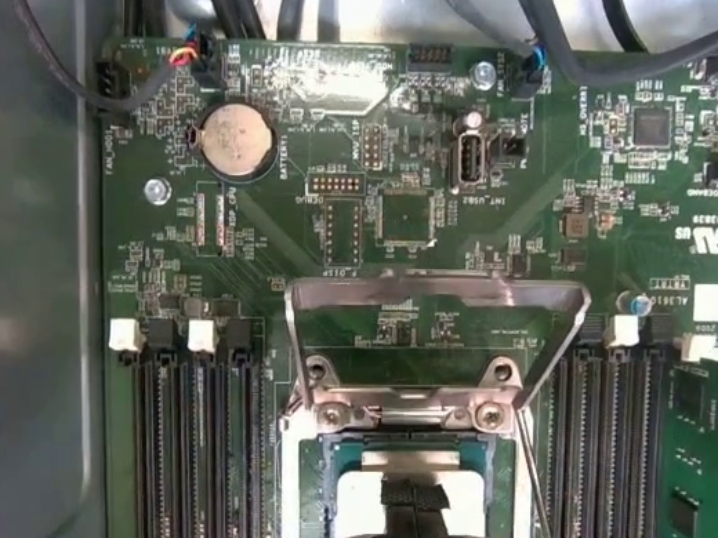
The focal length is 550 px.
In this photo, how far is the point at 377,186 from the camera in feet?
0.540

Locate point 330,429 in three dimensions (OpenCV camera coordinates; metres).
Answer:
(-0.008, 0.047, 0.158)

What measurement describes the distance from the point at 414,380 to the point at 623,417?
0.065m

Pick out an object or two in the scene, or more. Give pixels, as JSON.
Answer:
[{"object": "hinged metal bracket", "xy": [424, 291]}]

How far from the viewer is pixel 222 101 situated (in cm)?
16.4

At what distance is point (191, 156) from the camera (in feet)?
0.536

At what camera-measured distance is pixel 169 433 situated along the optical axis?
16.2cm

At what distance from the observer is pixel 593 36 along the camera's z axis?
6.93 inches

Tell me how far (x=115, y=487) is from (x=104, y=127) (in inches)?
4.22

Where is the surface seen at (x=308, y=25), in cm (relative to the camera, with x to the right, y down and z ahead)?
(-1.6, -7.8, 17.9)

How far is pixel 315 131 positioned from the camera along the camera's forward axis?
0.164 meters

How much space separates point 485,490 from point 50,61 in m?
0.161

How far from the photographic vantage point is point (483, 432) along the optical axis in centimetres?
15.9

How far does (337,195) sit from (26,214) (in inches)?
3.14

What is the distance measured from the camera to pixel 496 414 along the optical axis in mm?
159
